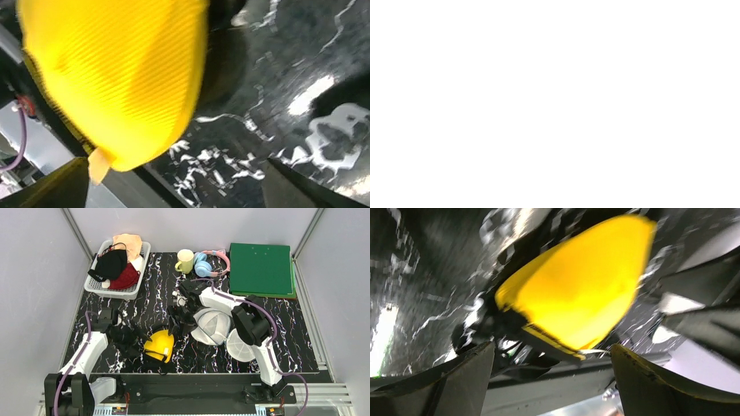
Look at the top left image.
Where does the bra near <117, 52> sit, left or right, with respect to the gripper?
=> left
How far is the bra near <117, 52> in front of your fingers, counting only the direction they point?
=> 3.4 centimeters
